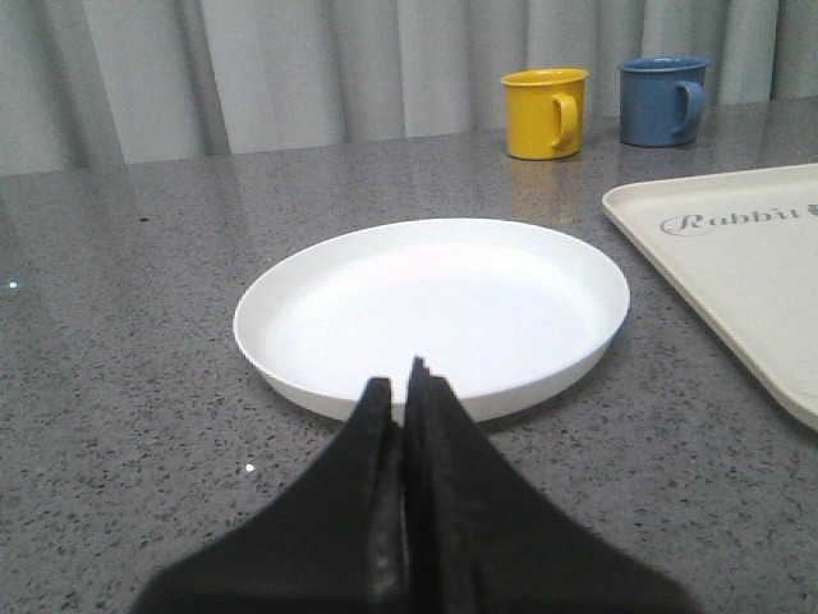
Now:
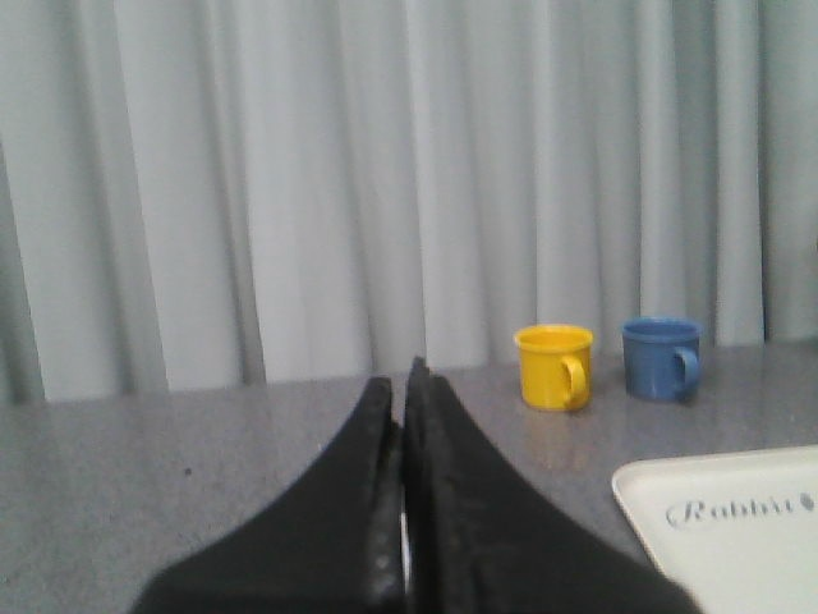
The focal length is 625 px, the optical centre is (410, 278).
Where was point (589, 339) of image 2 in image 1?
[585, 76]
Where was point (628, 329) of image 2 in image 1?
[627, 66]
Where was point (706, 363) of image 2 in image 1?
[706, 116]
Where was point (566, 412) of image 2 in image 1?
[554, 159]
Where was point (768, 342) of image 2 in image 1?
[775, 100]
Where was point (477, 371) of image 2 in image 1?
[458, 135]
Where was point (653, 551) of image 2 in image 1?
[647, 246]
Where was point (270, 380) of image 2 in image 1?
[235, 151]
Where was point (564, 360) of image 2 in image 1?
[555, 96]
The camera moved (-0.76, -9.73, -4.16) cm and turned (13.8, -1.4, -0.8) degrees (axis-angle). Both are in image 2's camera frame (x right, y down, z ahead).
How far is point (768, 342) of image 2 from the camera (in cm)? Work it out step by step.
Same point in image 1: (775, 100)
Lens distortion: small
Corrected for the turn = (775, 100) rotated by (-13.8, 1.4, 0.8) degrees = (783, 259)
Parallax in y = 259 - 342 = -83 px
Pixels from centre = 259 - 278 = -19 px
Depth = (focal length * move down - pixels from centre * move ahead) / parallax = (625 * (-9.73) - (-19) * (-4.16)) / (-83) = (-6081.25 - 79.04) / (-83) = -6160.29 / (-83) = 74.2 cm
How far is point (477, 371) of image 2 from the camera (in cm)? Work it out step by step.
Same point in image 1: (458, 135)
Lens distortion: small
Corrected for the turn = (458, 135) rotated by (-13.8, 1.4, 0.8) degrees = (473, 289)
Parallax in y = 289 - 371 = -82 px
Pixels from centre = 289 - 278 = 11 px
Depth = (focal length * move down - pixels from centre * move ahead) / parallax = (625 * (-9.73) - 11 * (-4.16)) / (-82) = (-6081.25 - (-45.76)) / (-82) = -6035.49 / (-82) = 73.6 cm
